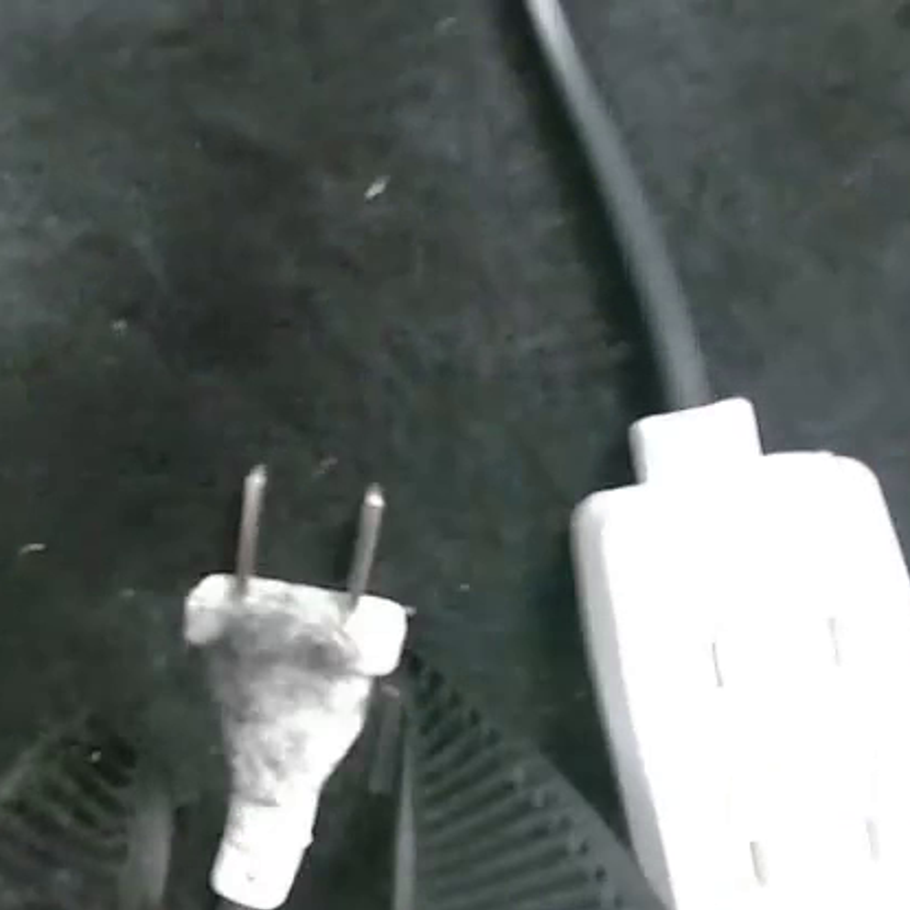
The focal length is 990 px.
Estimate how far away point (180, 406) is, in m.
0.11
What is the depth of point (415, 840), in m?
0.09
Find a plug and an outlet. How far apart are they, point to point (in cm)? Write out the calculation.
Plug: at (286, 661), depth ≈ 11.5 cm
Outlet: at (770, 678), depth ≈ 10.2 cm
Offset in the image plane ≈ 5.0 cm
Depth offset = 11.5 - 10.2 = 1.3 cm
Distance = sqrt(offset in the image plane^2 + depth offset^2) = sqrt(5.0^2 + 1.3^2) = 5.2 cm
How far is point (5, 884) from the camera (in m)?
0.08
